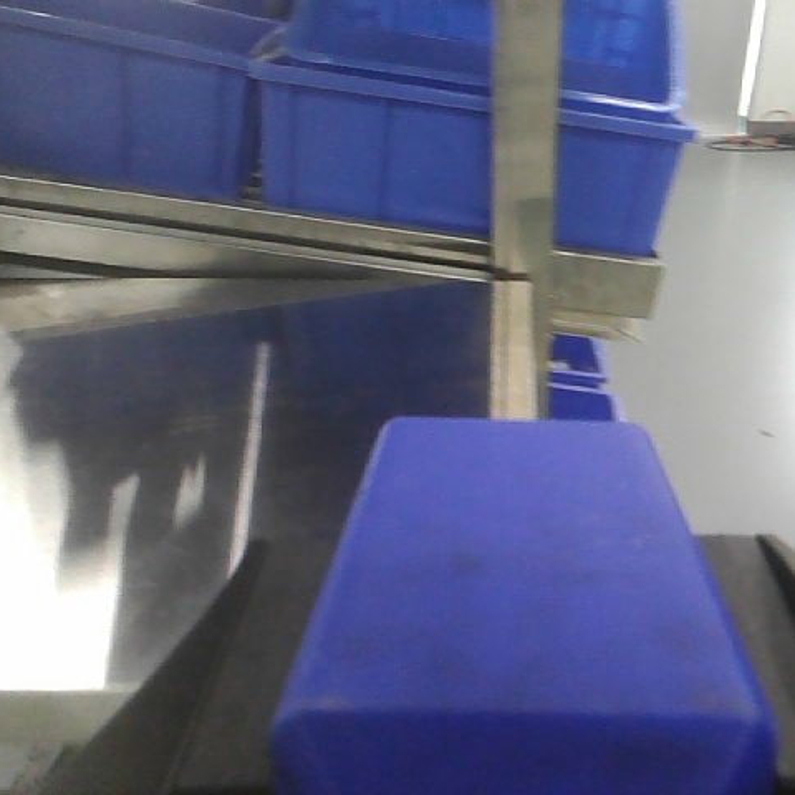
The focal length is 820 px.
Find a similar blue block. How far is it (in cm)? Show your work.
Pixel: (522, 630)
Edges: (317, 607), (722, 607)
Size in pixels = 722 - 317 = 405 px
Actual size: about 3.9 cm
Depth = focal length * actual size / size in pixels = 820 * 3.9 / 405 = 7.9 cm
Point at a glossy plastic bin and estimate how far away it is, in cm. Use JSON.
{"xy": [113, 91], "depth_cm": 86.8}
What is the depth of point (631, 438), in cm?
11.2
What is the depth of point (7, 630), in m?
0.399
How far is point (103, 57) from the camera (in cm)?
85.2
